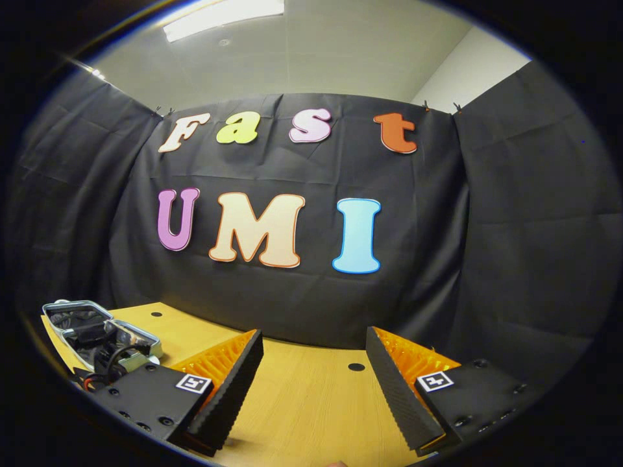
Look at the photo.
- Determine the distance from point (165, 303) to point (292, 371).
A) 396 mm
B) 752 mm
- B
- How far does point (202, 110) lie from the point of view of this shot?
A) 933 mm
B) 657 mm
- A
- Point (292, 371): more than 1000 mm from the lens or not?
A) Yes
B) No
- B
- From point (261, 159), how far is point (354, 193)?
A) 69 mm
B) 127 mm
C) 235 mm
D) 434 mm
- D
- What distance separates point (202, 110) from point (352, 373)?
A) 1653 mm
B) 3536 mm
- A
